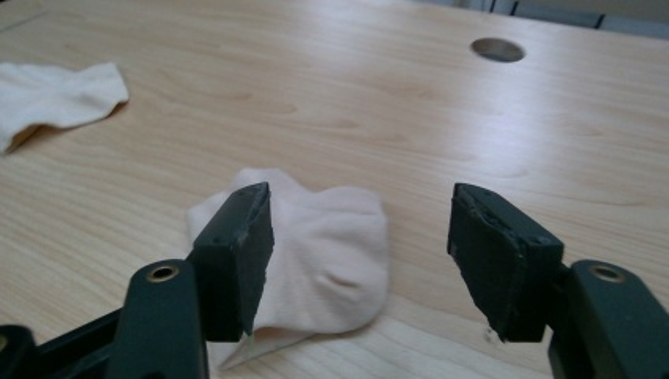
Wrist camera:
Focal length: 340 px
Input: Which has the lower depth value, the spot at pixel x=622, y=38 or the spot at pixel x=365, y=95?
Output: spot at pixel x=365, y=95
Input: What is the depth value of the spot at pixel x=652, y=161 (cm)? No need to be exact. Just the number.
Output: 23
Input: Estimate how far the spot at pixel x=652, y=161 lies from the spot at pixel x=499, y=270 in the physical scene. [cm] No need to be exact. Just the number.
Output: 23
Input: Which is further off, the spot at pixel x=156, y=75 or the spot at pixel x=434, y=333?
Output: spot at pixel x=156, y=75
